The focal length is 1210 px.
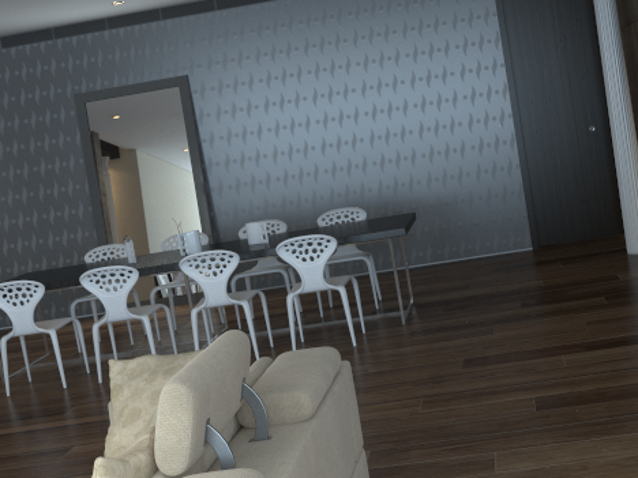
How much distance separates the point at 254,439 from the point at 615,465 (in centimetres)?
174

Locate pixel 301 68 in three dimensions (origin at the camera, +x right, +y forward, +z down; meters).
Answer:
(-0.17, 12.18, -1.71)

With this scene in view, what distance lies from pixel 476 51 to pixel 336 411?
7.99 m

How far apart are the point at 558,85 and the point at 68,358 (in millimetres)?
5417

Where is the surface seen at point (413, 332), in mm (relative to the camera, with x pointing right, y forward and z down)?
(678, 8603, 671)

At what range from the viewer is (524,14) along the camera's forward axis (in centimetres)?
1189

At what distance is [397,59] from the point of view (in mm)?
12030

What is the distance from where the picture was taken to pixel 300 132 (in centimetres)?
1225

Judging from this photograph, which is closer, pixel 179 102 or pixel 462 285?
pixel 462 285

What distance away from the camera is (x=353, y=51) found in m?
12.1

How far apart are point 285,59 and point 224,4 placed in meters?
0.82

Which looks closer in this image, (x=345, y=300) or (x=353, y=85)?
(x=345, y=300)

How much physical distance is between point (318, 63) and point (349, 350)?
456 cm

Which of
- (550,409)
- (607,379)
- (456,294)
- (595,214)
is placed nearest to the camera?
(550,409)

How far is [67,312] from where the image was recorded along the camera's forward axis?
12.8 meters

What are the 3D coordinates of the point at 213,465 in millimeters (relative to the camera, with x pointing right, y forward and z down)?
(-324, 3738, 697)

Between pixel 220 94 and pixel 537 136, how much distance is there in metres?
3.23

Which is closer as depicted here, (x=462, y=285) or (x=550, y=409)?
(x=550, y=409)

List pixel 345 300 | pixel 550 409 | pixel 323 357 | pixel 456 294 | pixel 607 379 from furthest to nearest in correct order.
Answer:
pixel 456 294 > pixel 345 300 > pixel 607 379 > pixel 550 409 > pixel 323 357

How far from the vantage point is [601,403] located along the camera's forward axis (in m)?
5.85

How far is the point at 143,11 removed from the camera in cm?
1234

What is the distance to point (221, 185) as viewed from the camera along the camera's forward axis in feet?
40.8

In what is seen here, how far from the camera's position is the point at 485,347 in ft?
25.1
